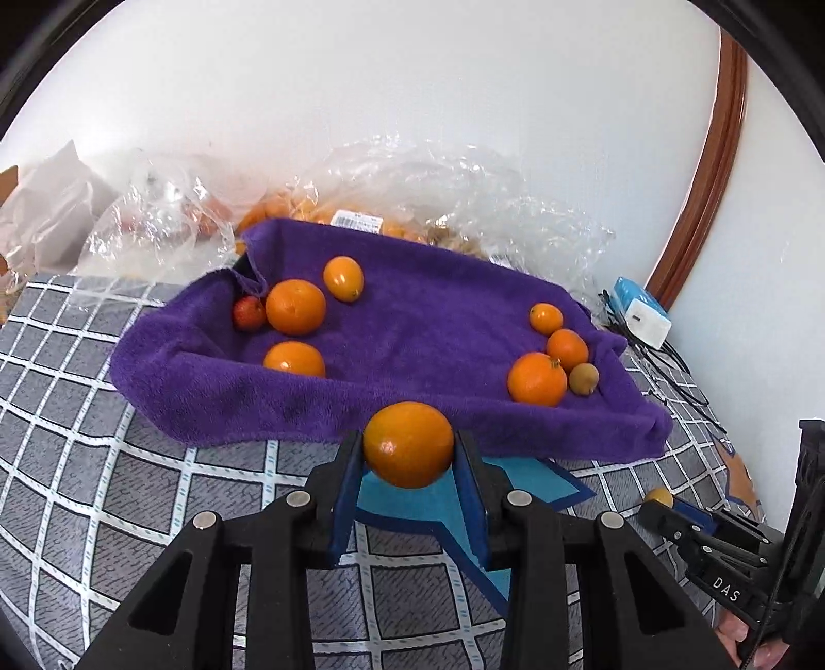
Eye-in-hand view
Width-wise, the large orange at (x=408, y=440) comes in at 3.2cm.
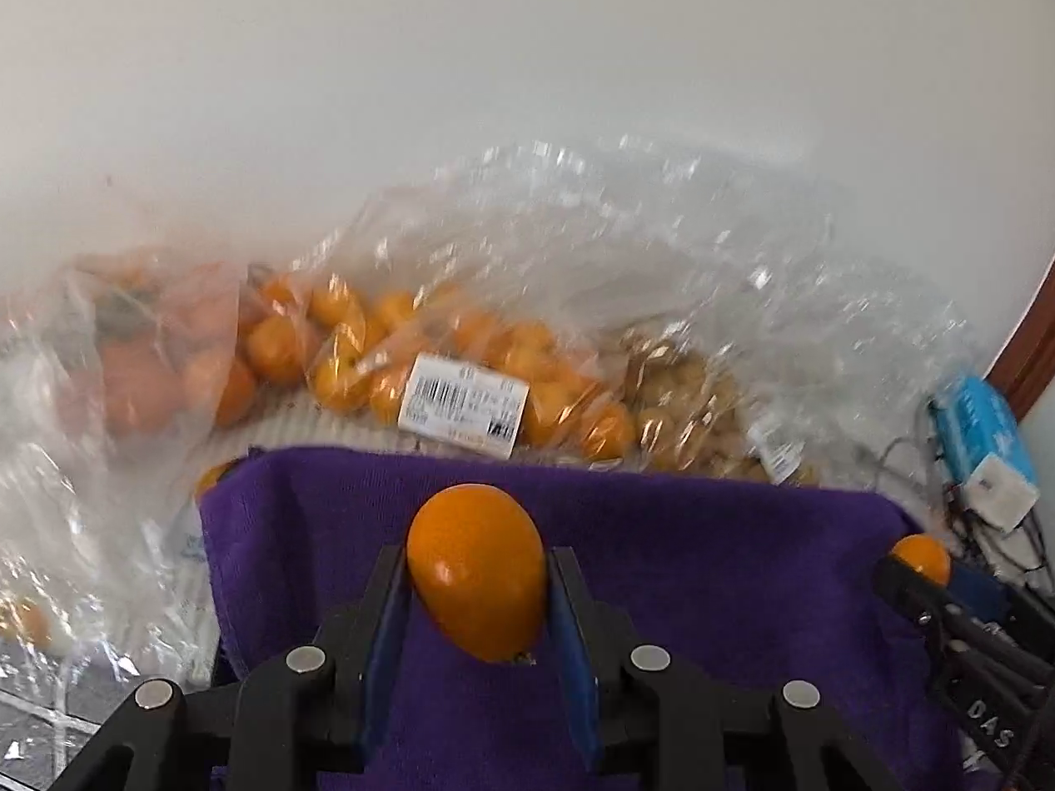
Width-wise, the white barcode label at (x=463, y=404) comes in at 3.8cm.
